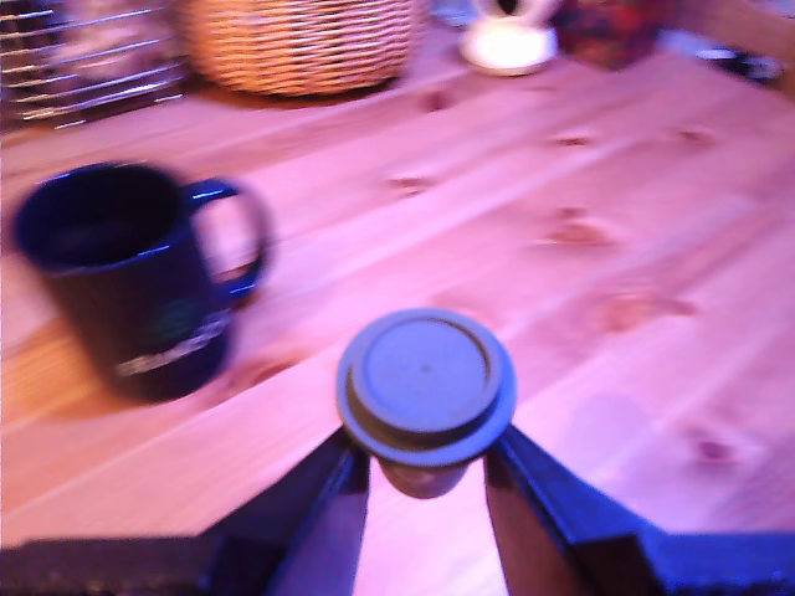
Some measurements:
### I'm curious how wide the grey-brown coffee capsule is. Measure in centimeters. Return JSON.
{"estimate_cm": 3.4}

